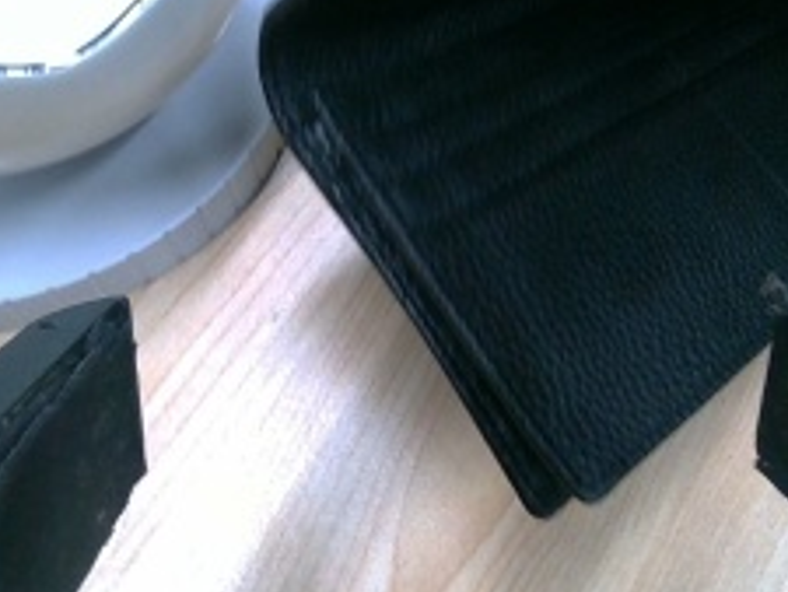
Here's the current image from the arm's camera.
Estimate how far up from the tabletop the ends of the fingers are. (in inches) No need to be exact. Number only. 3
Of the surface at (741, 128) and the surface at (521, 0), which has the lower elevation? surface at (741, 128)
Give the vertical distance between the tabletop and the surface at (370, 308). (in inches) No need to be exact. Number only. 0
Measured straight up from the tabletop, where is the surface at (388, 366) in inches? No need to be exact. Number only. 0
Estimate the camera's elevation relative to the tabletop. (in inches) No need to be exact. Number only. 7
